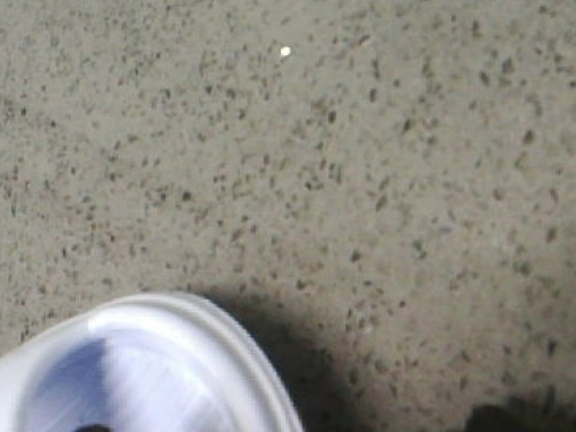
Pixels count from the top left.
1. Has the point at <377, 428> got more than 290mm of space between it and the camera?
no
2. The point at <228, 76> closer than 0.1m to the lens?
no
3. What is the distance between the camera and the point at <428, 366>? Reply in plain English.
Along the camera's viewing axis, the point at <428, 366> is 14cm out.
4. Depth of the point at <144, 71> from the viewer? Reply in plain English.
The depth of the point at <144, 71> is 22cm.
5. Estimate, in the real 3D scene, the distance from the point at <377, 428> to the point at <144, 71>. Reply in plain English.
Going straight from the point at <377, 428> to the point at <144, 71> covers 13cm.
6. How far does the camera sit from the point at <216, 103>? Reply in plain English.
The point at <216, 103> appears at a camera distance of 20cm.
